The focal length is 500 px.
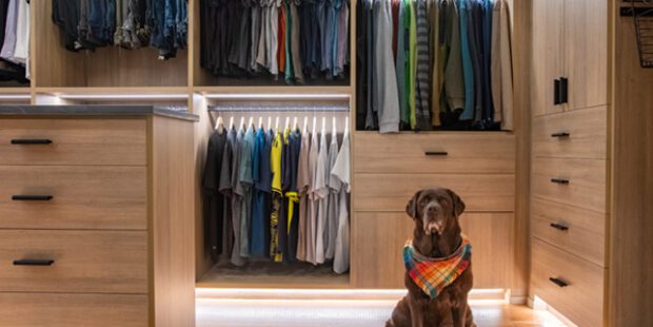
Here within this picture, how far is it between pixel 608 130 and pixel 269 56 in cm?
204

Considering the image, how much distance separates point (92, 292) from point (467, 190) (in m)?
2.16

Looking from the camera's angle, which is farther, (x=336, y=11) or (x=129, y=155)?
(x=336, y=11)

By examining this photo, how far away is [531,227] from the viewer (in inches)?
118

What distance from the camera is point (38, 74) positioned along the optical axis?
10.8ft

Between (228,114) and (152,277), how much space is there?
2.08 metres

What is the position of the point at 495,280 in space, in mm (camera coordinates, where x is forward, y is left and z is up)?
(3084, -1051, -724)

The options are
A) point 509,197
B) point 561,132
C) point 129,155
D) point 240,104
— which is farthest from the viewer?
point 240,104

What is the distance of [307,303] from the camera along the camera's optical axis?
3.12 metres

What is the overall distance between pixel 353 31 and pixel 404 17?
13.7 inches

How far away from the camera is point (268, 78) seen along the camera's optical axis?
3611 millimetres

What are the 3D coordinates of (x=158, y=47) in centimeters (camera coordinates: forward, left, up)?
(333, 113, 77)

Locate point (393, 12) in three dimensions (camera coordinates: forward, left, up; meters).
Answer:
(3.16, -0.43, 0.96)

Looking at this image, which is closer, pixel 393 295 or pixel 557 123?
pixel 557 123

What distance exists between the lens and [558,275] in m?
2.63

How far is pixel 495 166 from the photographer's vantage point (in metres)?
3.05

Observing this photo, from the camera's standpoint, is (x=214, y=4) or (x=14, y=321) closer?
(x=14, y=321)

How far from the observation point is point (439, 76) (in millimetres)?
3164

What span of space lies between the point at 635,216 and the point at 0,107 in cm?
254

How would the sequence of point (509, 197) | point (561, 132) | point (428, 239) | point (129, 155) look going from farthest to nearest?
point (509, 197), point (561, 132), point (428, 239), point (129, 155)

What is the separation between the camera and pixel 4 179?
173cm

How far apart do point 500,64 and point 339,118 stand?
1171 mm

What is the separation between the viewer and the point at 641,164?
214 cm
